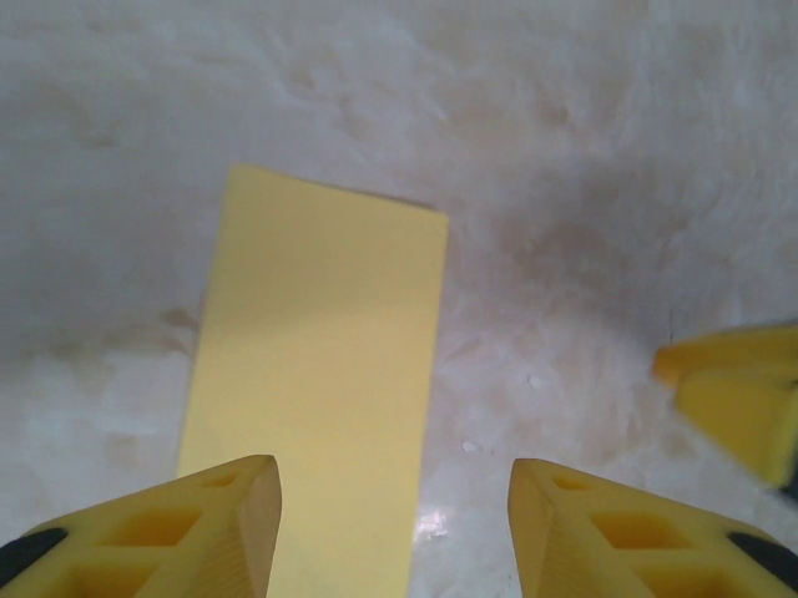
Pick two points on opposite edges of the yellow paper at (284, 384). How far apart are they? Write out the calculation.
True span ≈ 10.2 cm
Endpoints: (193, 374), (427, 401)
Span in pixels = sqrt((427 - 193)^2 + (401 - 374)^2) = 236 px
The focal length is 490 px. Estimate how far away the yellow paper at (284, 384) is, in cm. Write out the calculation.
Distance = focal length * true span / span in pixels = 490 * 10.2 / 236 = 21.2 cm
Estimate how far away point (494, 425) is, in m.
0.242
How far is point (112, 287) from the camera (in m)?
0.175
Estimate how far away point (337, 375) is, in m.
0.209
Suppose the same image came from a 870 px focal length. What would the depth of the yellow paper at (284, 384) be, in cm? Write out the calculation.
Distance = focal length * true span / span in pixels = 870 * 10.2 / 236 = 37.6 cm
